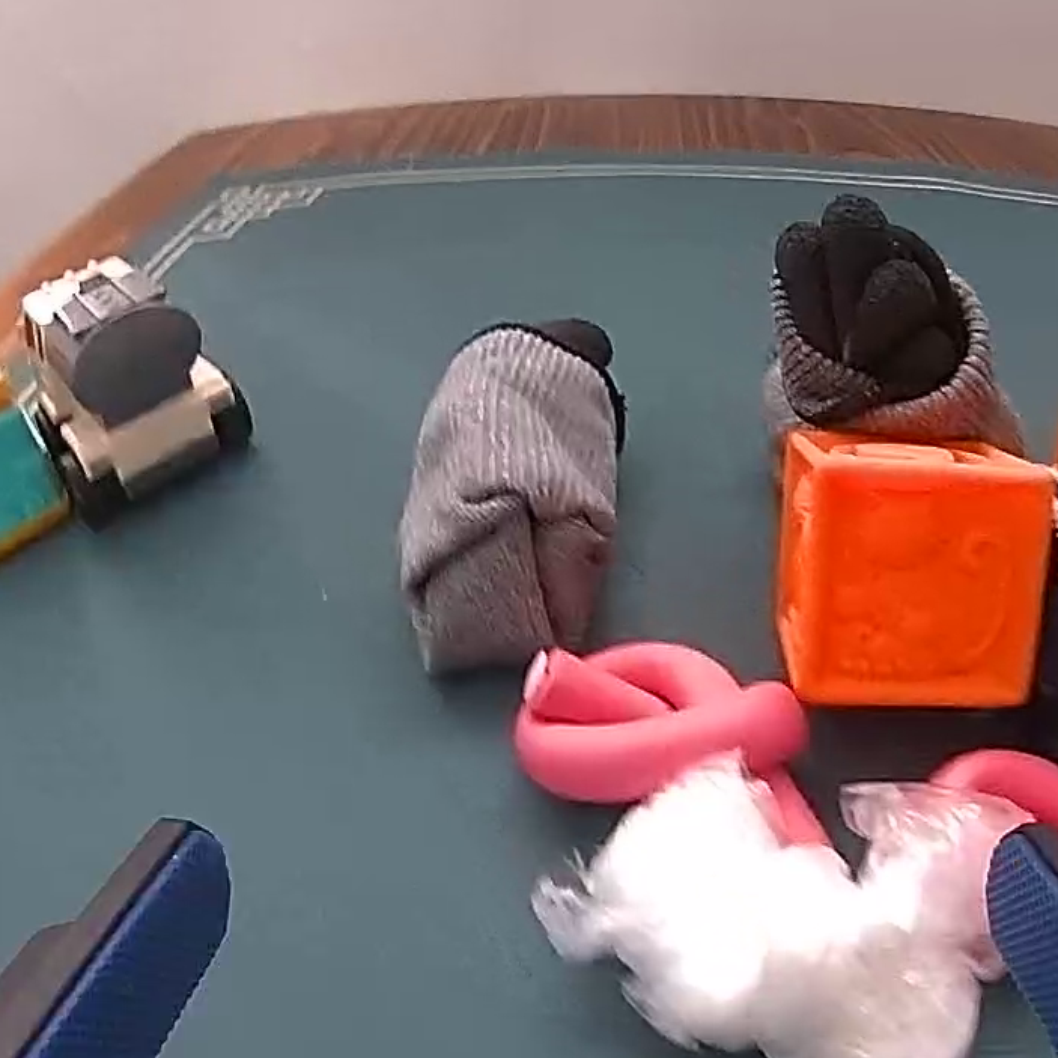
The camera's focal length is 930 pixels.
What's the grey cloth near (513, 486)'s width? Answer in a sentence.
Answer:
The span of the grey cloth near (513, 486) from edge to edge is 5.0 cm.
Estimate the distance between the camera and the toy car. Answer in a sentence.
Answer:
The estimated depth of the toy car from the camera is 26.2 cm.
What's the z-distance of the sock near (881, 337) from the camera? Answer in a sentence.
Answer:
The distance between the lens and the sock near (881, 337) is 21.0 cm.
Looking at this photo, what's the depth of the grey cloth near (513, 486)? Answer in a sentence.
Answer:
The range from the camera to the grey cloth near (513, 486) is 21.2 cm.
